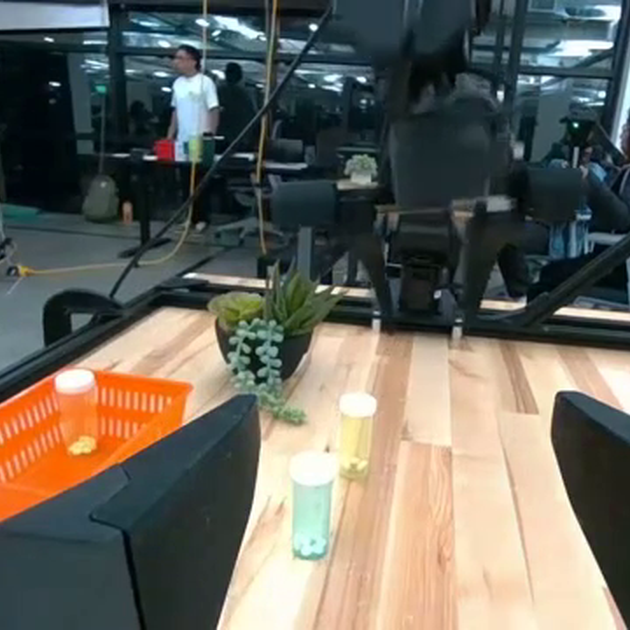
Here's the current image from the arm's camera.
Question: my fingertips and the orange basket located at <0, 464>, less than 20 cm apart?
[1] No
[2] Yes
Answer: 1

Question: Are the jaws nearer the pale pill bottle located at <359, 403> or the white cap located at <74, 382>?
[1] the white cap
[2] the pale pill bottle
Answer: 2

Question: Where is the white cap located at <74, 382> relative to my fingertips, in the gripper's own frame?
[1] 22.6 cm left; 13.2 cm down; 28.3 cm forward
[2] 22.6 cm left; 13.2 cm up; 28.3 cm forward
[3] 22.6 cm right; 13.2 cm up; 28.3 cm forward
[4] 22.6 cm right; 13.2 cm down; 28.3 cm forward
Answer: 1

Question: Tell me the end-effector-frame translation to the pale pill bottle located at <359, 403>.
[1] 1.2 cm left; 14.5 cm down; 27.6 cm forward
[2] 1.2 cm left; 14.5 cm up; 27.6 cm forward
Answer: 1

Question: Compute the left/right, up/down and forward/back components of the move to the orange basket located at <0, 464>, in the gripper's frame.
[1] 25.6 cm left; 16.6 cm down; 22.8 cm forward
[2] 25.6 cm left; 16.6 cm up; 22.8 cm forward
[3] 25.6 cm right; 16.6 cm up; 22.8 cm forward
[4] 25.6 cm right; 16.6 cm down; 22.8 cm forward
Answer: 1

